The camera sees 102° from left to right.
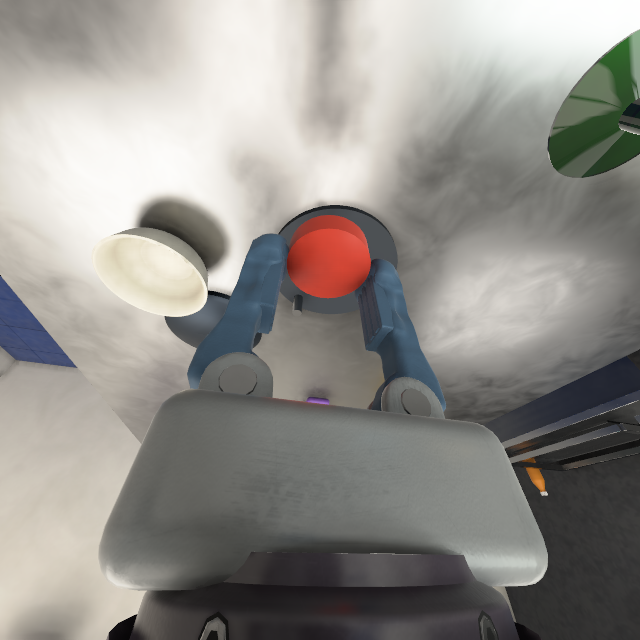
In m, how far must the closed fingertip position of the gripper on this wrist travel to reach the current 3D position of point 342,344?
0.315

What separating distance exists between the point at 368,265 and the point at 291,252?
33 mm

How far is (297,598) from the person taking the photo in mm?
30

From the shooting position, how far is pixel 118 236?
0.759 feet

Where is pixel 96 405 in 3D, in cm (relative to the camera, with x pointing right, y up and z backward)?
(-174.9, -66.9, -200.1)

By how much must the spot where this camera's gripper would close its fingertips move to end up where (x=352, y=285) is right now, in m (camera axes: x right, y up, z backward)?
(0.013, -0.009, 0.005)

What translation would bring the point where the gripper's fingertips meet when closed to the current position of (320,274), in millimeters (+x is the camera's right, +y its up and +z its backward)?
(-2, -5, 11)

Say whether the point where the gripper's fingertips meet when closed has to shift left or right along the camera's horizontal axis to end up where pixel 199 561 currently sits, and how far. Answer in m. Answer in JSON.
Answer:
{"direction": "left", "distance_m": 0.018}

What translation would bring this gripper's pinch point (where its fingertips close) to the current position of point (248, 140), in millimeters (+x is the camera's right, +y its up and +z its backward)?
(-62, 126, -94)

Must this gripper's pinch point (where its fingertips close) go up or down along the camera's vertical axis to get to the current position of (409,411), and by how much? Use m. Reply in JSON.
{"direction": "down", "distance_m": 0.050}

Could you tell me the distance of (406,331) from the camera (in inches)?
3.75

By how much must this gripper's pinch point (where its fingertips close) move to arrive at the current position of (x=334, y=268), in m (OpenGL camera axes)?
(0.004, -0.003, 0.014)

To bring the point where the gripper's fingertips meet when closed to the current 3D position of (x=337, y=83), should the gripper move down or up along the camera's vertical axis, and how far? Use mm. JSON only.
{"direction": "up", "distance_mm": 149}

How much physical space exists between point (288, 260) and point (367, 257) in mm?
33

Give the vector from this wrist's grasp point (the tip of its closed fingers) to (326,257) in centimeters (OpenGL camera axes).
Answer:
(0.1, 0.1, 1.8)

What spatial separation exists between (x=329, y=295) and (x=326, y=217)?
0.035 m

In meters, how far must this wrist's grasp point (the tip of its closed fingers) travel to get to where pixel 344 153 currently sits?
0.157

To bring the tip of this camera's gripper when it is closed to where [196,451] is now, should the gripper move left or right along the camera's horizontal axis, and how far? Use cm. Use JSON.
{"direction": "left", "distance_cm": 2.1}

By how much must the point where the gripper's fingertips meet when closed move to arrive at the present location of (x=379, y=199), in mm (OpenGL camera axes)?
(56, 93, -129)

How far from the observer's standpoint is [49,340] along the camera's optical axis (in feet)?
6.092
